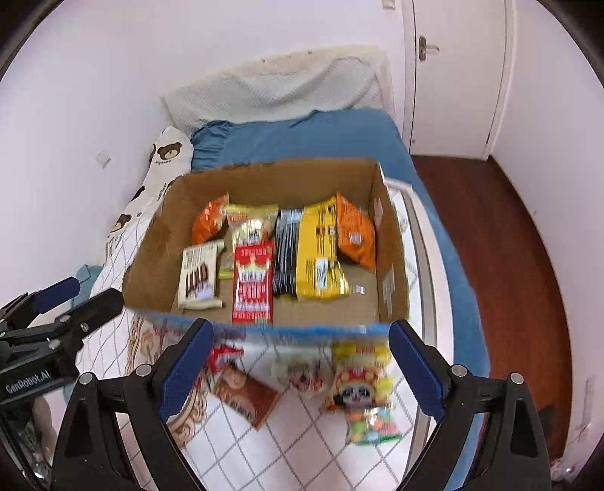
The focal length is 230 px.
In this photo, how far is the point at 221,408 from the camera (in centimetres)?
27.8

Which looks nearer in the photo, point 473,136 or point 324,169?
point 324,169

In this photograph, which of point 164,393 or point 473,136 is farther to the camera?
point 473,136

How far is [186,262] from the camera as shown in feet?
1.193

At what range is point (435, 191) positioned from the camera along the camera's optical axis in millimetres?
1556

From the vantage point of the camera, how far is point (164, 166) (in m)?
1.172

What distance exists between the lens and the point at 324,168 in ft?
1.177

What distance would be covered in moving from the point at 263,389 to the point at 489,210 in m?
1.949

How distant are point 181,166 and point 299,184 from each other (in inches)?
45.83

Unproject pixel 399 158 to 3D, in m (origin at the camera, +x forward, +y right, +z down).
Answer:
(1.137, 0.548, -0.566)

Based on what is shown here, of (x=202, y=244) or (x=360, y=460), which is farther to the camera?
(x=202, y=244)

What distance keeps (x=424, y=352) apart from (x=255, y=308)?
0.265 meters

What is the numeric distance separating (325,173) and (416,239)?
18.6cm

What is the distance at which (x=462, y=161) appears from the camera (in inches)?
66.59

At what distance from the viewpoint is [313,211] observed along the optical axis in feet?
1.249

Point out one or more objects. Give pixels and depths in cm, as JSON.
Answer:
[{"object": "pale pack", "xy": [302, 372], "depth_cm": 29.0}, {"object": "colourful candy bag", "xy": [362, 393], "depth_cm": 23.7}, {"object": "brown pack", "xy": [247, 397], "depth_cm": 28.2}, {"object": "bear-print pillow", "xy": [166, 151], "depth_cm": 118.9}, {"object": "open cardboard box", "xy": [151, 242], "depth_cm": 32.4}]

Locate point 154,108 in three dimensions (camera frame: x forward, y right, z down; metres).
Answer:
(1.165, -1.025, -1.073)

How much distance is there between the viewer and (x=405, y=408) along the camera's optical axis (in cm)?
24.4
